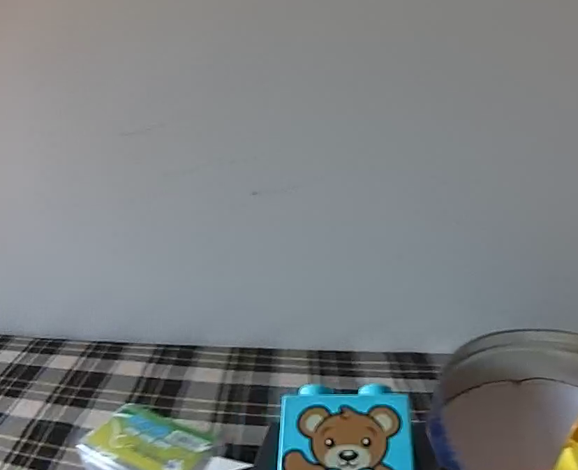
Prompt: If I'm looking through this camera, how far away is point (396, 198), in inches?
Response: 13.9

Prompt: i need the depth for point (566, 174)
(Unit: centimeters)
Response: 34.1

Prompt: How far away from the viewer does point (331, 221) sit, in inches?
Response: 14.1

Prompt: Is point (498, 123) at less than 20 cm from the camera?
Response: No

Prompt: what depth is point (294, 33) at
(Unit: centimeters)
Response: 32.4

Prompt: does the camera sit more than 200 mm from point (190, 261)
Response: Yes

